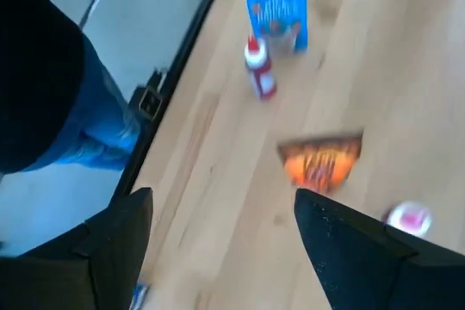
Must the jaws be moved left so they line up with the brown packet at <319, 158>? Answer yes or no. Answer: no
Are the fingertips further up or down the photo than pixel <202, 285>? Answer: up
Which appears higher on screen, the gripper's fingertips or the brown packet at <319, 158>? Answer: the brown packet at <319, 158>
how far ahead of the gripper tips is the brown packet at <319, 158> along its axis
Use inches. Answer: around 6.8 in
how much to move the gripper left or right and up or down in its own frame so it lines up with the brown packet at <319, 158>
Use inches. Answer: right: 4.4 in, down: 2.0 in
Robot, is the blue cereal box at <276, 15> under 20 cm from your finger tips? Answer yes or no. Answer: no
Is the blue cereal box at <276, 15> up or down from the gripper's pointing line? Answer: up
